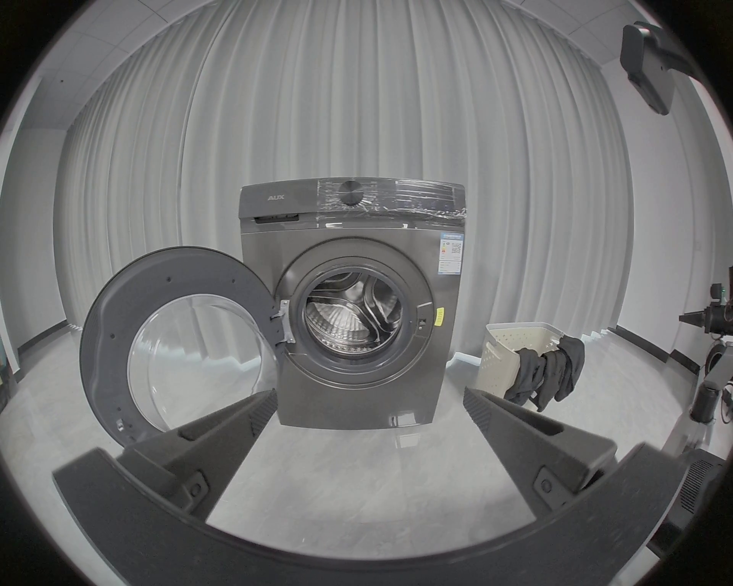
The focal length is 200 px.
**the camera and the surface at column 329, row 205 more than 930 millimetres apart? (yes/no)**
no

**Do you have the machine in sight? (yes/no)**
yes

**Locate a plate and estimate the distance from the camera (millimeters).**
This photo doesn't show any plate.

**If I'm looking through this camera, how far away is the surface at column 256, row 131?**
The depth is 705 millimetres.

